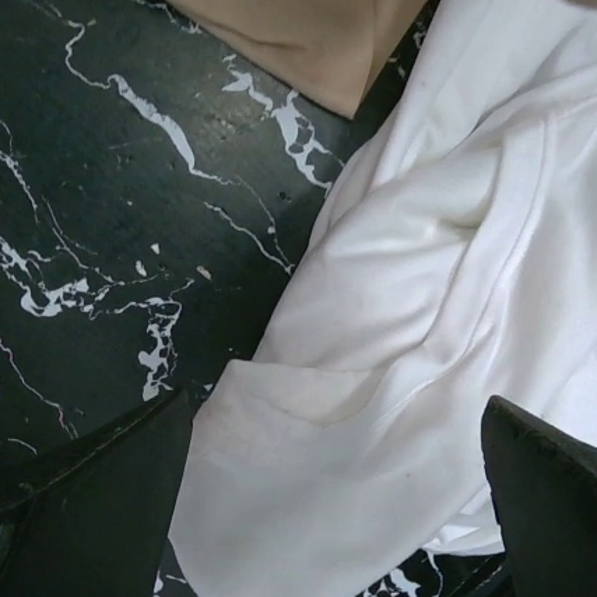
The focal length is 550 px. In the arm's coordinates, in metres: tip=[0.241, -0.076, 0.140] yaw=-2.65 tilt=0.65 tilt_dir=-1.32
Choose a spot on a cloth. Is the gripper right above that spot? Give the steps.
Cloth: pixel (540, 236)
Where the gripper would land: (308, 353)
Error right in the image ≈ 0.092 m
Error up in the image ≈ 0.041 m
Image right, in the arm's axes = (cos(yaw), sin(yaw)) = (cos(-2.65), sin(-2.65)) = (-0.882, -0.472)
Image up, in the arm's axes = (-sin(yaw), cos(yaw)) = (0.472, -0.882)
Move = error right × image right + error up × image up = 0.092 × (-0.882, -0.472) + 0.041 × (0.472, -0.882) = (-0.062, -0.080) m
New position = tip + move = (0.241, -0.076) + (-0.062, -0.080) = (0.179, -0.156) m
Length of the move = √((-0.062)² + (-0.080)²) = 0.101 m
Lined up (within 0.02 m)? 0.101 ≥ 0.02, so no
